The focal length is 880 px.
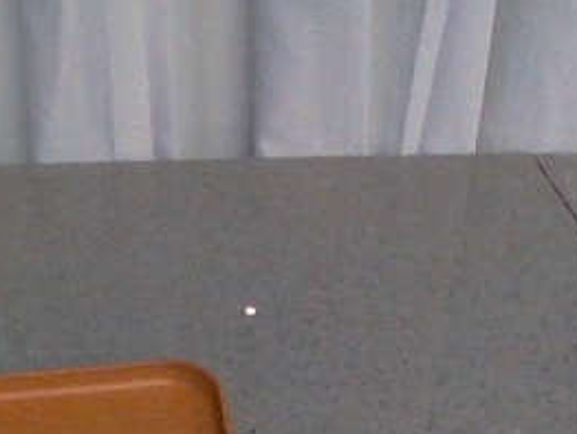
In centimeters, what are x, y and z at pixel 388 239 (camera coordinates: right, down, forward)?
(6.9, 1.6, 62.0)

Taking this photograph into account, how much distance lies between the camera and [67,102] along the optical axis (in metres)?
0.69

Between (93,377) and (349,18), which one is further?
(349,18)

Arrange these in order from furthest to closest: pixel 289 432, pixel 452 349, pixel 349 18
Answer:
pixel 349 18 > pixel 452 349 > pixel 289 432

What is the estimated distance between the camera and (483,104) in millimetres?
718

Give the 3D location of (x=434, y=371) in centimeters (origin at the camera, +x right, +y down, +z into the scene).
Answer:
(8.1, 8.7, 49.2)

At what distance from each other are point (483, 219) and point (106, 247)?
27.1 cm

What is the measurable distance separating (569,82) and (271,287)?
0.31 meters

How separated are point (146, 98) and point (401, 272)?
254mm

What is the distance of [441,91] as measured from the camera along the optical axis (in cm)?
69.9

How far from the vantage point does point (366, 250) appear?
60.4 cm

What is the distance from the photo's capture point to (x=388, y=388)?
1.564ft

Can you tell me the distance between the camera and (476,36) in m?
0.67

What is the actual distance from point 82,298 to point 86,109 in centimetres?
20.5

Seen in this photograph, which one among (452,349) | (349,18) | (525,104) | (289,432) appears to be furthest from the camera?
(525,104)

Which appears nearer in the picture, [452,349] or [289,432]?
[289,432]

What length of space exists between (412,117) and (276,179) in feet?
0.39

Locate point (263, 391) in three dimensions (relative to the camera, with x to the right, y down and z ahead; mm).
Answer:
(-14, 95, 471)

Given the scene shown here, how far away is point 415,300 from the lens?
0.55 m

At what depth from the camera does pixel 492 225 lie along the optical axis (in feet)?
2.10

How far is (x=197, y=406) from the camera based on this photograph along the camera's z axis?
0.46 meters

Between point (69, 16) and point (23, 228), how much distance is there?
0.16 metres
